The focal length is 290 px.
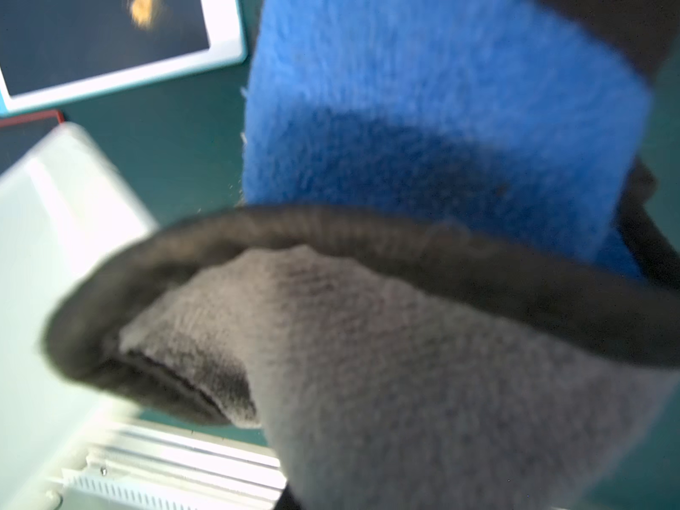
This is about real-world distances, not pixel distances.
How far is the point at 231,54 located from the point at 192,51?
3.6cm

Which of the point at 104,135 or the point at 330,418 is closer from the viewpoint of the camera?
the point at 330,418

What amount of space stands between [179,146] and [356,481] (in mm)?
288

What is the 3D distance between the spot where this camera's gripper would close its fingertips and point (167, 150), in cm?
27.1

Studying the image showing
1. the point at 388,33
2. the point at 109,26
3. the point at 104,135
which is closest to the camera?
the point at 388,33

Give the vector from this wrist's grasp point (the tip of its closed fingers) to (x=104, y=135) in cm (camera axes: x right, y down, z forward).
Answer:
(-23.0, -15.5, 17.7)

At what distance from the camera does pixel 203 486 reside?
373 millimetres

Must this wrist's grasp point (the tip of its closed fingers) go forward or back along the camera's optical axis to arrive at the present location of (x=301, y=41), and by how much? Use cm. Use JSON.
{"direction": "back", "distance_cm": 4.3}

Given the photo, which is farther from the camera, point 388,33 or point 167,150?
point 167,150

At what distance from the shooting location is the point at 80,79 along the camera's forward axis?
0.866 feet

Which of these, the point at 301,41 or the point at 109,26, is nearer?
the point at 301,41

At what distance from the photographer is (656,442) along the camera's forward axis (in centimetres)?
24.1

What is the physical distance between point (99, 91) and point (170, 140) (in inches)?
3.18

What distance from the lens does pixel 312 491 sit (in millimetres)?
57

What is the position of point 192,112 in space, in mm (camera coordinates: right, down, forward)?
(-131, -118, 250)

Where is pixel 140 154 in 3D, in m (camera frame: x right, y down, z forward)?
(-0.190, -0.089, 0.271)

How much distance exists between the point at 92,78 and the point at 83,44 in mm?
27

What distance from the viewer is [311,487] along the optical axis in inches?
2.24

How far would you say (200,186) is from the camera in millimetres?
266

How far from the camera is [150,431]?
0.37 m

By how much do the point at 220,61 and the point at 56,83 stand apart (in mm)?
178

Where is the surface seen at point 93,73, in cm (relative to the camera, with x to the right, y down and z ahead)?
(-22.8, -15.7, 26.0)

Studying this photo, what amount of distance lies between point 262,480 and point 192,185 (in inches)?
12.67

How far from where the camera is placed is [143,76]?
0.820 ft

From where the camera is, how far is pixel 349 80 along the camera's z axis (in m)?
0.05

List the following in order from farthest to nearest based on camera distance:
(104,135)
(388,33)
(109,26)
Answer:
(104,135) > (109,26) > (388,33)
